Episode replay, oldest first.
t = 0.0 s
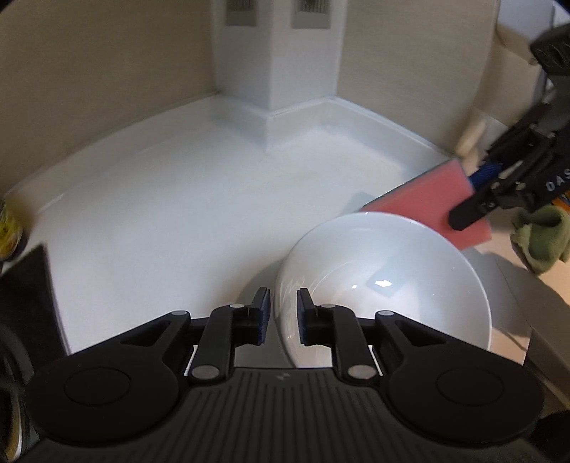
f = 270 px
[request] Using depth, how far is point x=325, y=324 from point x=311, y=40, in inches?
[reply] 14 inches
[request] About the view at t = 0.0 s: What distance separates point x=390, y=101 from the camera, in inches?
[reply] 13 inches
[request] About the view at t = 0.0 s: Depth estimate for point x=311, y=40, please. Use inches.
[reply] 11 inches
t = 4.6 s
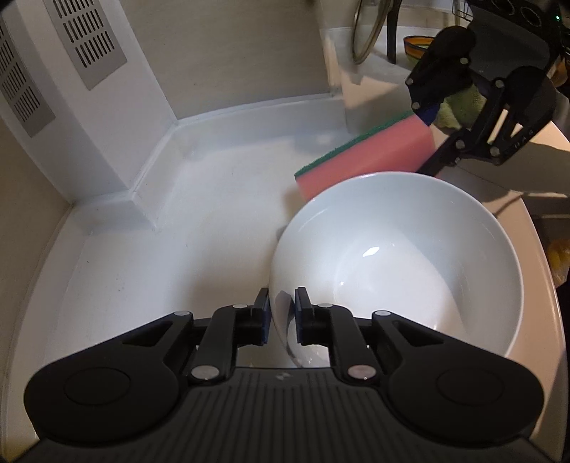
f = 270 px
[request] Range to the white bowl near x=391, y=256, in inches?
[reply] 7 inches
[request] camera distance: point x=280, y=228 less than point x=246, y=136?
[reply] yes
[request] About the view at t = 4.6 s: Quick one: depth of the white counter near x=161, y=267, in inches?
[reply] 11 inches
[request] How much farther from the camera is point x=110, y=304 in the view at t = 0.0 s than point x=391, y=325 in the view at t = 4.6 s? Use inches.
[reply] 5 inches
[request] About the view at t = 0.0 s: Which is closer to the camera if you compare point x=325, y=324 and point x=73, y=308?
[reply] point x=325, y=324
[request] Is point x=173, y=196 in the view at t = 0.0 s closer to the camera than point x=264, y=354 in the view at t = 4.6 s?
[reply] no
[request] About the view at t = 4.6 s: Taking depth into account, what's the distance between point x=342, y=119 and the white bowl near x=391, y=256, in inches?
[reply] 8 inches
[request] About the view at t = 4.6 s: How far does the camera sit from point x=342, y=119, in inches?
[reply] 13 inches
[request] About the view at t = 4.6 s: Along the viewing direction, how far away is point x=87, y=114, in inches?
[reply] 8 inches
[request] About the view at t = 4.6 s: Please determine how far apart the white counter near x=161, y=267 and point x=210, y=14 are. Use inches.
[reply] 12 inches
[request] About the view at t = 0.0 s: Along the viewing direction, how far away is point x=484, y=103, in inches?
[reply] 9 inches
